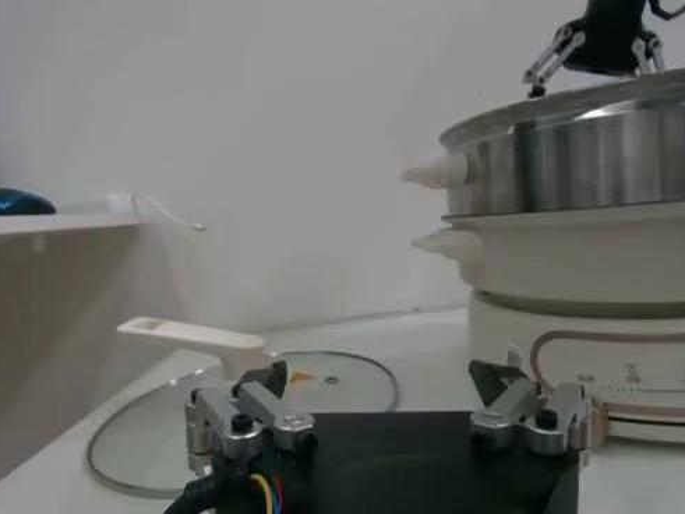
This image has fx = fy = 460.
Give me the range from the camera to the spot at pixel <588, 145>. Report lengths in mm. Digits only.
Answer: 275
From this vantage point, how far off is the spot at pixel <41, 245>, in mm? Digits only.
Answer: 620
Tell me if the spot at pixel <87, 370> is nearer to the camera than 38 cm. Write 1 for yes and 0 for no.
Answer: 0
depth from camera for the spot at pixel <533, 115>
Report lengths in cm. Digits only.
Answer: 29.8
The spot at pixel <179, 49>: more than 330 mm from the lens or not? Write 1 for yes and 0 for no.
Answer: 1
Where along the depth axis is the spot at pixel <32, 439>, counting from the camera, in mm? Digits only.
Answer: 801
